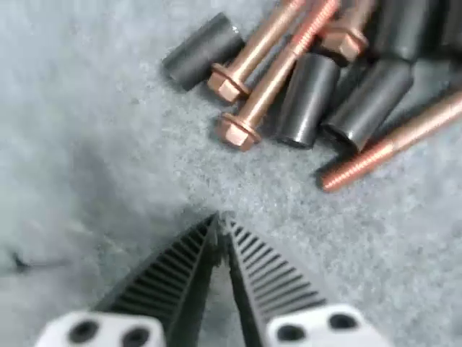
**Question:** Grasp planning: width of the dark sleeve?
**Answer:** 1.6 cm

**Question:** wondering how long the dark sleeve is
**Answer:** 3.4 cm

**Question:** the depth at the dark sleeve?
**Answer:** 12.1 cm

